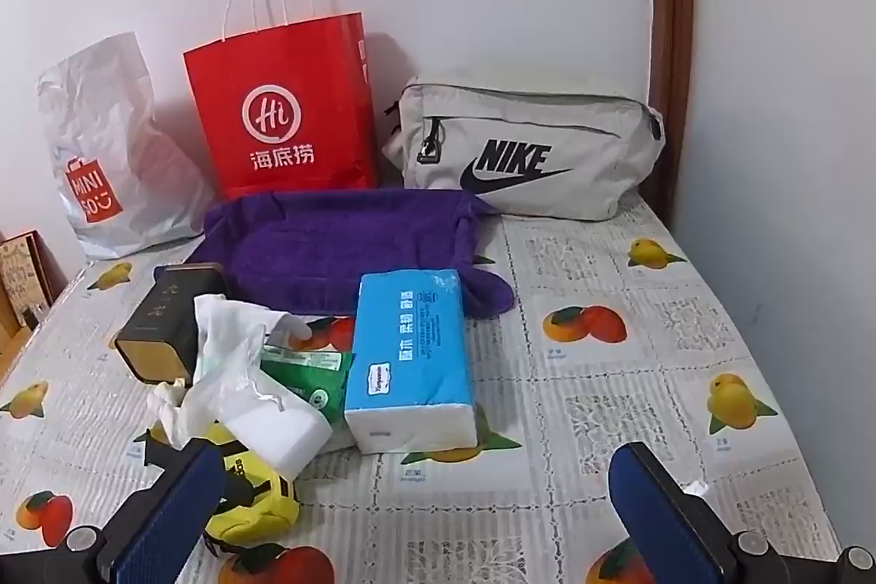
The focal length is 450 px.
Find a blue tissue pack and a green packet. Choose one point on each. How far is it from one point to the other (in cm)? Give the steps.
Blue tissue pack: at (409, 389), depth ~ 30.2 cm
Green packet: at (316, 376), depth ~ 33.9 cm
Gap across the image ~ 7.2 cm
Depth gap = 33.9 - 30.2 = 3.7 cm
Total distance = sqrt(gap across the image**2 + depth gap**2) = sqrt(7.2**2 + 3.7**2) = 8.1 cm
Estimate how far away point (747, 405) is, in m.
0.32
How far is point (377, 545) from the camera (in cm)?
27.1
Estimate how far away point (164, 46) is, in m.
0.56
